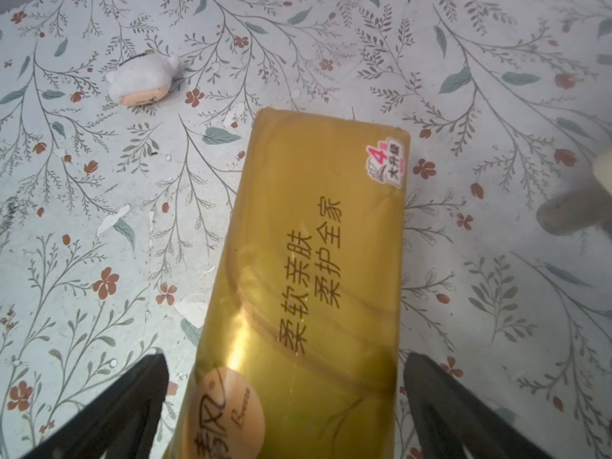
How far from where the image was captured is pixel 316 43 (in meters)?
0.252

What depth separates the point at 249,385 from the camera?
0.088 metres

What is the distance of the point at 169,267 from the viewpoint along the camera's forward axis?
0.589 feet

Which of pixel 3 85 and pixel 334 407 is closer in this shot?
pixel 334 407

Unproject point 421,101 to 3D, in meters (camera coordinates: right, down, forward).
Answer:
(0.099, -0.103, 0.230)

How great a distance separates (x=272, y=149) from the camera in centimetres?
11.9

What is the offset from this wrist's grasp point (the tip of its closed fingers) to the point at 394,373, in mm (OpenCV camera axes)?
(40, 1, 4)

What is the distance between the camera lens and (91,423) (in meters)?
0.058

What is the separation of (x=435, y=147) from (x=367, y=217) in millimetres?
141

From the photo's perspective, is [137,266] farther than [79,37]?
No

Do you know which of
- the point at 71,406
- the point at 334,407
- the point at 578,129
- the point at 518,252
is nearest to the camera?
the point at 334,407

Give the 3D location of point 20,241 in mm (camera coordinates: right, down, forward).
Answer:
(-224, 9, 182)

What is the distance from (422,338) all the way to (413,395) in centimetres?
8.1

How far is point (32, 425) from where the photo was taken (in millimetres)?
146

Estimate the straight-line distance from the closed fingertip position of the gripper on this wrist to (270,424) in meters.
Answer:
0.016

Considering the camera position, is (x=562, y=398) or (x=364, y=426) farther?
(x=562, y=398)

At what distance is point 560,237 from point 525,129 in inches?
3.38

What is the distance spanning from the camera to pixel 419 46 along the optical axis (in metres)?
0.251

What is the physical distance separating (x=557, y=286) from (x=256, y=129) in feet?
0.698

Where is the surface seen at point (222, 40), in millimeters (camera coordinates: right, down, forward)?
(-87, -181, 254)

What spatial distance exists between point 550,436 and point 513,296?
0.232 feet

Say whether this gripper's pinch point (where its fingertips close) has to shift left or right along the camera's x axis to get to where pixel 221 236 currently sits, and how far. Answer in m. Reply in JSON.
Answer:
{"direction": "left", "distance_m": 0.056}

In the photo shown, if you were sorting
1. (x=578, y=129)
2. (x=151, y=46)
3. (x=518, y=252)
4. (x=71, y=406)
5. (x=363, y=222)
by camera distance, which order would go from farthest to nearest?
(x=151, y=46), (x=578, y=129), (x=518, y=252), (x=71, y=406), (x=363, y=222)

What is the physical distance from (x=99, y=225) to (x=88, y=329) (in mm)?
72

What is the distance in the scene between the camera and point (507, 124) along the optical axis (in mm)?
223

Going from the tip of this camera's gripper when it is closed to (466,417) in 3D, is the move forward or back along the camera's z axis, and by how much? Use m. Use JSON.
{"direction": "back", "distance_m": 0.018}

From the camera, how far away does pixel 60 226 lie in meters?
0.186
